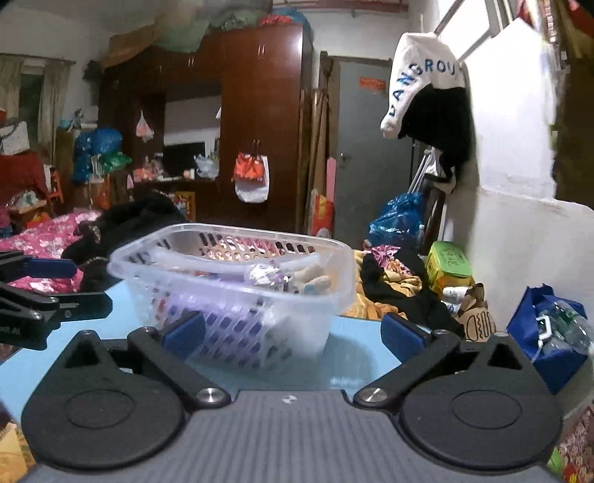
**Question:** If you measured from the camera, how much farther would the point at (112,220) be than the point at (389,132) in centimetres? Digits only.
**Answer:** 19

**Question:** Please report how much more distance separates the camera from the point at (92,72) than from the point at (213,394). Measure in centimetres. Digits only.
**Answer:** 247

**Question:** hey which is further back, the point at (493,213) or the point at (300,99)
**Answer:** point at (300,99)

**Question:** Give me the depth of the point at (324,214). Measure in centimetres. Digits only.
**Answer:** 271

